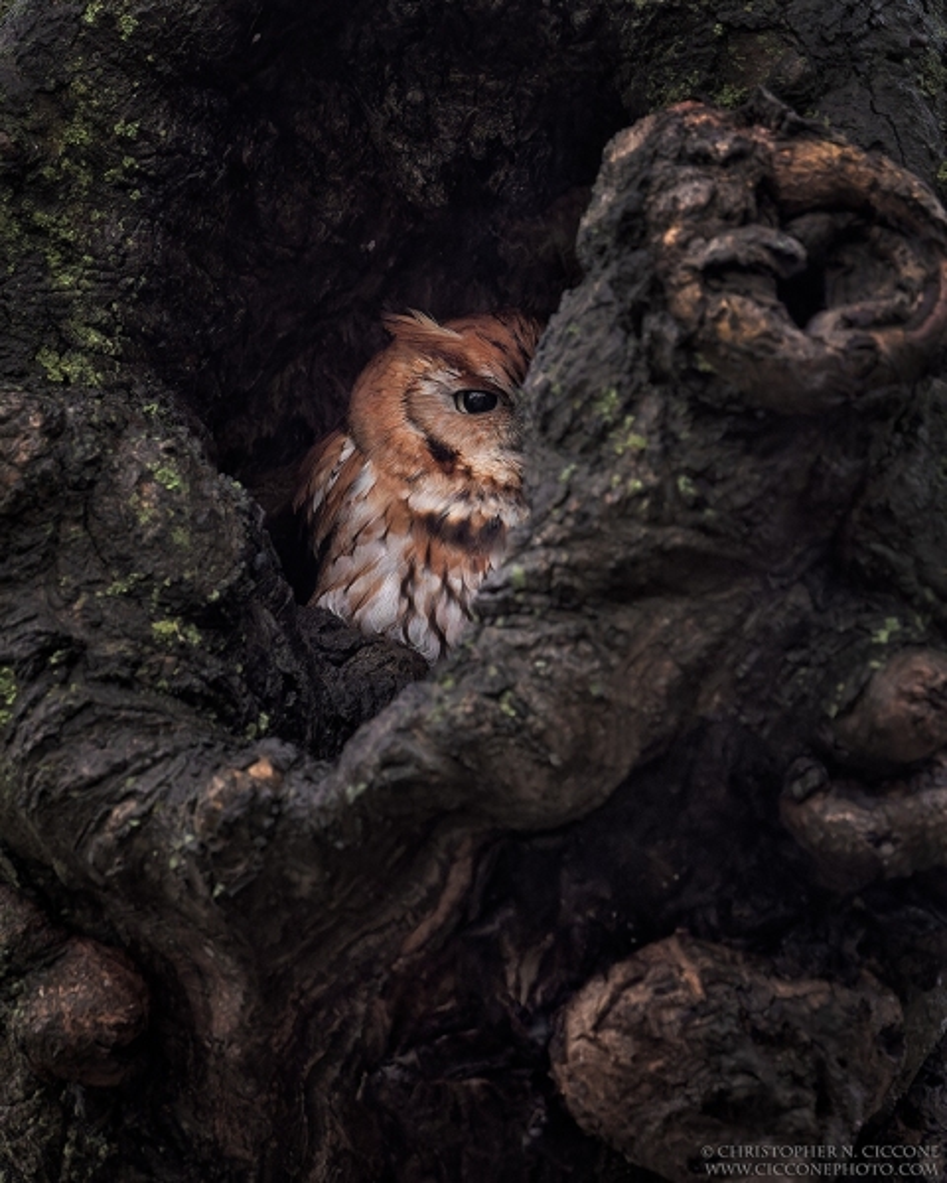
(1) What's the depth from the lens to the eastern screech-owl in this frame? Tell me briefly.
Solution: The eastern screech-owl sits about 60.0 cm away.
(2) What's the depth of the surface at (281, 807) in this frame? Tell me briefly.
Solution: The surface at (281, 807) sits about 41.0 cm away.
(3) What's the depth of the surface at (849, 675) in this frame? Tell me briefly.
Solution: The surface at (849, 675) sits about 40.9 cm away.
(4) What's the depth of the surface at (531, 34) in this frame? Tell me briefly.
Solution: The surface at (531, 34) sits about 49.1 cm away.
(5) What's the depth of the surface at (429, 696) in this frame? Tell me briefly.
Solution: The surface at (429, 696) sits about 40.7 cm away.
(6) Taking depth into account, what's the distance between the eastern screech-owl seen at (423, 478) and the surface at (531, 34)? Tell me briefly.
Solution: About 16.0 cm.
